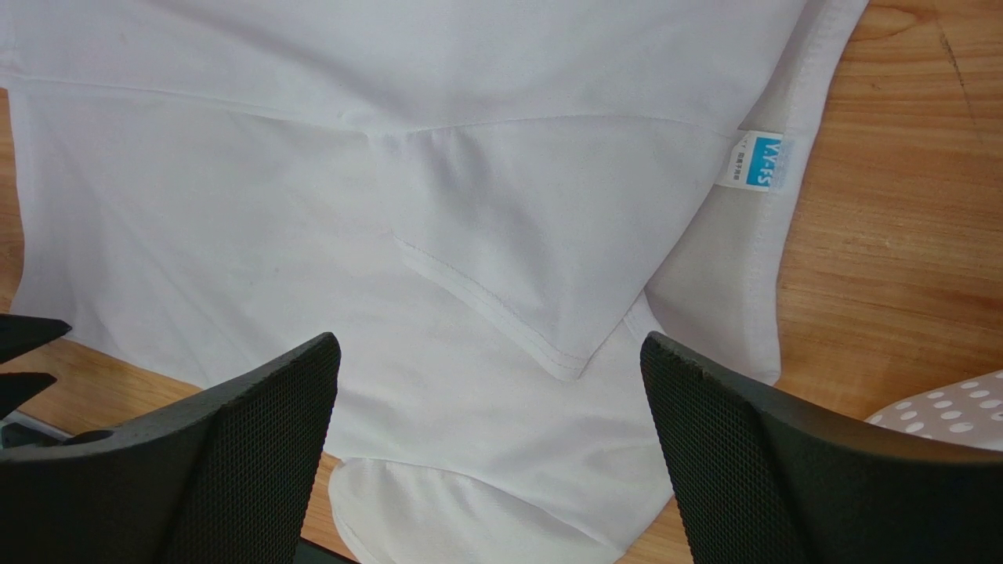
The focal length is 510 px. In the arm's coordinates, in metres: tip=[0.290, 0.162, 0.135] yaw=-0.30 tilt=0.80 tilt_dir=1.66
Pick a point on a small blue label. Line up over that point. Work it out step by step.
Small blue label: at (768, 146)
Where the gripper would land: (583, 277)
Gap right in the picture ≈ 0.081 m
Gap up in the picture ≈ 0.063 m
Picture right, in the arm's axes = (cos(yaw), sin(yaw)) = (cos(-0.30), sin(-0.30)) = (0.955, -0.296)
Picture up, in the arm's axes = (-sin(yaw), cos(yaw)) = (0.296, 0.955)
Move = gap right × picture right + gap up × picture up = 0.081 × (0.955, -0.296) + 0.063 × (0.296, 0.955) = (0.096, 0.036) m
Goal = tip + move = (0.290, 0.162) + (0.096, 0.036) = (0.386, 0.198) m
Distance to move = √(0.096² + 0.036²) = 0.103 m
Lined up already (within 0.02 m)? 0.103 ≥ 0.02, so no
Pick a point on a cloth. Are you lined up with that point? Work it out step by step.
Cloth: at (405, 175)
Where the gripper would land: (583, 277)
Gap right in the picture ≈ -0.103 m
Gap up in the picture ≈ 0.054 m
Picture right, in the arm's axes = (cos(yaw), sin(yaw)) = (cos(-0.30), sin(-0.30)) = (0.955, -0.296)
Picture up, in the arm's axes = (-sin(yaw), cos(yaw)) = (0.296, 0.955)
Move = gap right × picture right + gap up × picture up = -0.103 × (0.955, -0.296) + 0.054 × (0.296, 0.955) = (-0.082, 0.082) m
Goal = tip + move = (0.290, 0.162) + (-0.082, 0.082) = (0.208, 0.244) m
Distance to move = √((-0.082)² + 0.082²) = 0.116 m
Lined up (within 0.02 m)? 0.116 ≥ 0.02, so no
